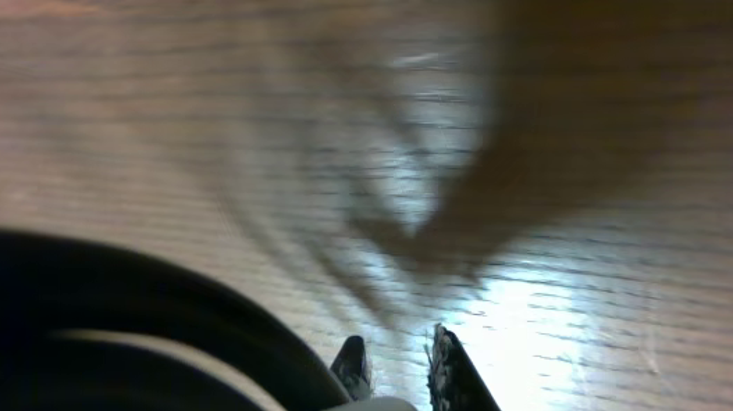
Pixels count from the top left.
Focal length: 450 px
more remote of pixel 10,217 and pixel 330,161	pixel 10,217
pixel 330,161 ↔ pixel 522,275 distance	5 cm
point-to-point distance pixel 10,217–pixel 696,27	20 cm
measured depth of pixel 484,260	10 cm
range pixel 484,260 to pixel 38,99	13 cm
